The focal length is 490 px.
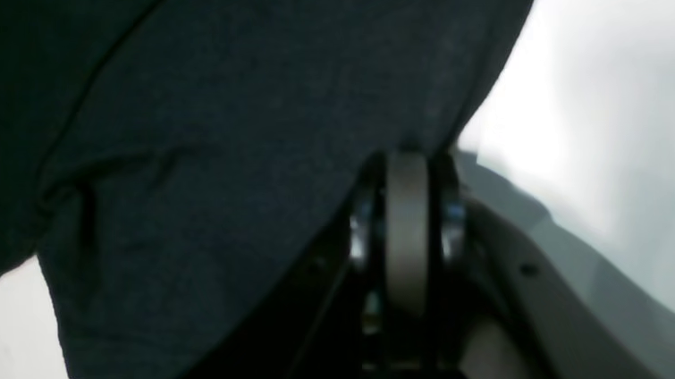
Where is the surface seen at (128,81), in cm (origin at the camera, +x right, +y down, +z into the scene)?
(-6.9, -3.6, 18.4)

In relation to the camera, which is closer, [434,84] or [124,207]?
[434,84]

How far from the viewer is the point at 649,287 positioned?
9.6 cm

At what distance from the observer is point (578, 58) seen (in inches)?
3.91

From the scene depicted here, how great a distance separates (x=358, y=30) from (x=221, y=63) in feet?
0.16

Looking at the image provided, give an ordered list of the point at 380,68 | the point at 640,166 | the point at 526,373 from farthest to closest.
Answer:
the point at 380,68 > the point at 640,166 > the point at 526,373

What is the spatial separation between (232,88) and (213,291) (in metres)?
0.07

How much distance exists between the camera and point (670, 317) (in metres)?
0.09

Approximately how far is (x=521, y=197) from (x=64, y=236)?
0.579 feet

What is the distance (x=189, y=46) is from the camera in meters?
0.17

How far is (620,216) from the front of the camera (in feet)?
0.32

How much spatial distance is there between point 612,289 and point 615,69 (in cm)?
4.8

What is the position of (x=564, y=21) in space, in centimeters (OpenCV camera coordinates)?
(4.8, -3.6, 10.0)

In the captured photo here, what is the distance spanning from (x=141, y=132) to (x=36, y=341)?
14.1 cm

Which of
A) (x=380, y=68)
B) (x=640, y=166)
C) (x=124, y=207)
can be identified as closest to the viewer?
(x=640, y=166)

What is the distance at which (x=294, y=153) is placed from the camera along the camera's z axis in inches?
5.93

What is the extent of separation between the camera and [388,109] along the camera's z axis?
12.9 centimetres

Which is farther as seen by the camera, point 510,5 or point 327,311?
point 510,5

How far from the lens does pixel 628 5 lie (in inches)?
3.65

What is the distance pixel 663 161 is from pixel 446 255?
50 millimetres

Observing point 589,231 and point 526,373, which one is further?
point 589,231

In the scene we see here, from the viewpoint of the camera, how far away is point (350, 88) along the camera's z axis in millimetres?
138

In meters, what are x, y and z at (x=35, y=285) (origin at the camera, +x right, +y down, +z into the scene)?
(-0.130, 0.043, 0.236)
